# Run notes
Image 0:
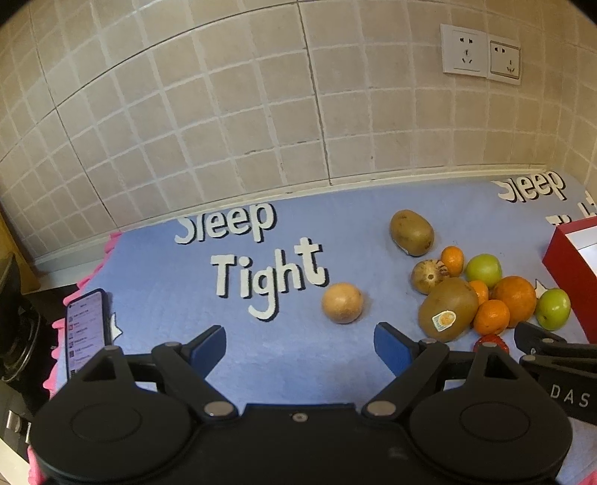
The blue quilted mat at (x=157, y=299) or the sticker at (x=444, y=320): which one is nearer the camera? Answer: The sticker
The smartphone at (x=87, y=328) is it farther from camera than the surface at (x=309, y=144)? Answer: No
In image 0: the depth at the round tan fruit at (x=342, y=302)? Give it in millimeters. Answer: About 289 millimetres
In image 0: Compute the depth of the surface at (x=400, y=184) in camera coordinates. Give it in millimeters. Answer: About 453 millimetres
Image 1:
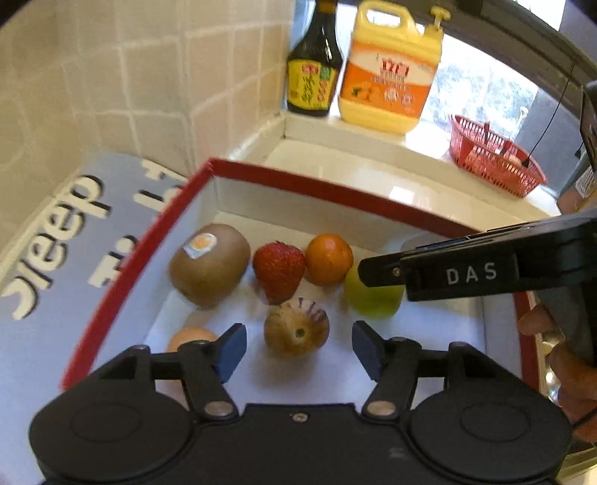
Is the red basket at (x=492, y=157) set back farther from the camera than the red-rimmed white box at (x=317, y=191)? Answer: Yes
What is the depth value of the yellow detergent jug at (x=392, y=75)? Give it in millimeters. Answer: About 340 millimetres
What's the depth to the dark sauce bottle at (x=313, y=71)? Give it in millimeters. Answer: About 356 millimetres
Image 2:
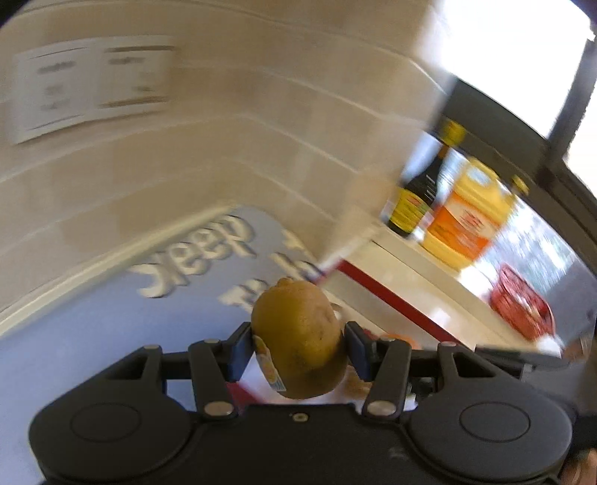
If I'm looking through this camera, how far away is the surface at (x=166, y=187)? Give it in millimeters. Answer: About 328 millimetres
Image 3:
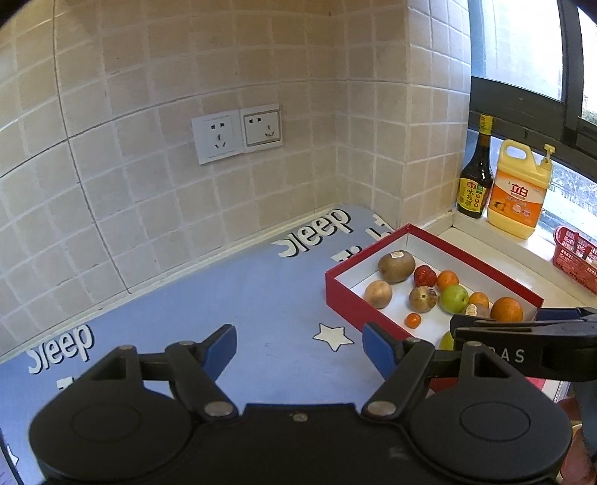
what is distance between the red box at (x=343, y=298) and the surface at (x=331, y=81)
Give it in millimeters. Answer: About 453 millimetres
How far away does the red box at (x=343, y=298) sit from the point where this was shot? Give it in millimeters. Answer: About 407 millimetres
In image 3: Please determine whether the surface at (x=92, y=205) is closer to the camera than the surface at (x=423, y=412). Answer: No
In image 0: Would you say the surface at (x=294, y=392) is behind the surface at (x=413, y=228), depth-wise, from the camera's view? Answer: No
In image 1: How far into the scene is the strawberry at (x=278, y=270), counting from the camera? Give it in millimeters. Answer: About 207 millimetres
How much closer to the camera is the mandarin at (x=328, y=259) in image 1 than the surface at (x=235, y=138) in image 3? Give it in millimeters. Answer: 234 millimetres
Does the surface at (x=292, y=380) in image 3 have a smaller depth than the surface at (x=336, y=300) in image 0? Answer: No
